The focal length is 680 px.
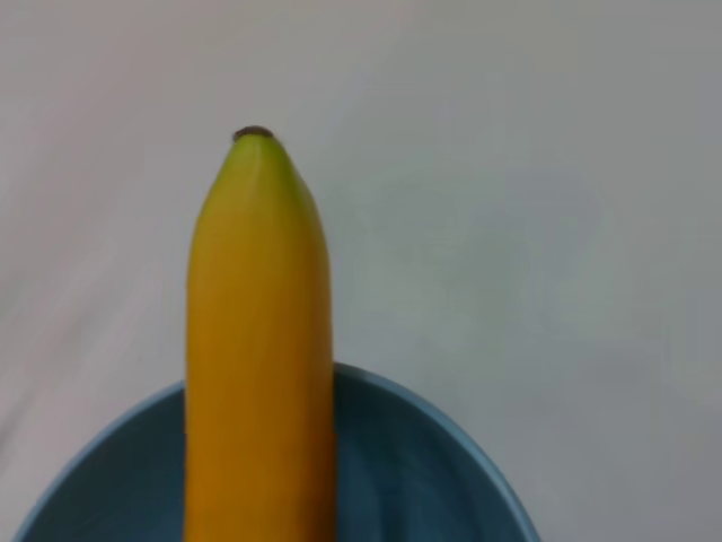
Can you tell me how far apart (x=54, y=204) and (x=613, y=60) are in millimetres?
313

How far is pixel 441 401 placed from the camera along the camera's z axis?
27.8 centimetres

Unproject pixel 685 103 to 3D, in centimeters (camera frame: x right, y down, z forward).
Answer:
(14.9, -8.0, 32.5)

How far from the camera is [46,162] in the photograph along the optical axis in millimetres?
415

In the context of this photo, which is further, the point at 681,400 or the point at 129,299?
the point at 129,299

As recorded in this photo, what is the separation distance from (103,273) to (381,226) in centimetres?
14.7

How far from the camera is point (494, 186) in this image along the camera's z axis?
1.076 ft

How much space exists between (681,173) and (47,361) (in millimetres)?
305

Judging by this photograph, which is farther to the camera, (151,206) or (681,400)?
(151,206)

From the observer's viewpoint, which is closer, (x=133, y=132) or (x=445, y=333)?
(x=445, y=333)

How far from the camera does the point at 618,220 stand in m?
0.301

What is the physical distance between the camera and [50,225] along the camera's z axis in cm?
38.2

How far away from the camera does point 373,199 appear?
34.4cm

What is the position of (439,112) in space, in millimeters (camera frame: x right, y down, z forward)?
(38, -85, 365)

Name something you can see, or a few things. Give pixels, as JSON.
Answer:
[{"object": "banana", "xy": [261, 340]}]

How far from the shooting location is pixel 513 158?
334 mm

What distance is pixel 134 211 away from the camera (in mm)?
379

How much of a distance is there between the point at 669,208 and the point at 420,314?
11.7cm
